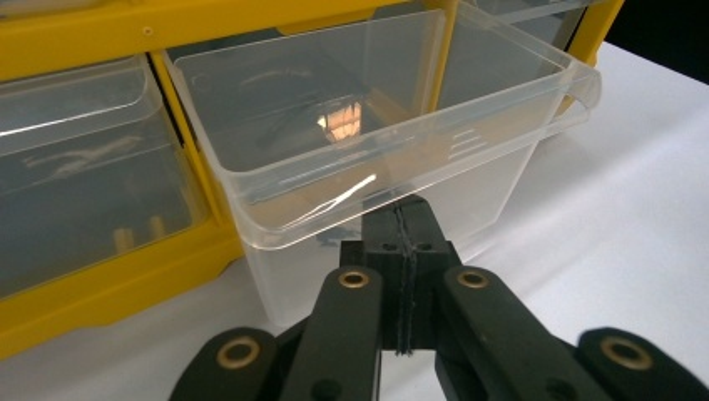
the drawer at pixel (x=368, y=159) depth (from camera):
8.0 cm
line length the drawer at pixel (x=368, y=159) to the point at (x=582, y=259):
16.8 cm
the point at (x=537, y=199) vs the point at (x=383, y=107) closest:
The point at (x=383, y=107)
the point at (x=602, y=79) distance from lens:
31.9 cm
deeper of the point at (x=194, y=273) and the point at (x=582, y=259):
The point at (x=582, y=259)
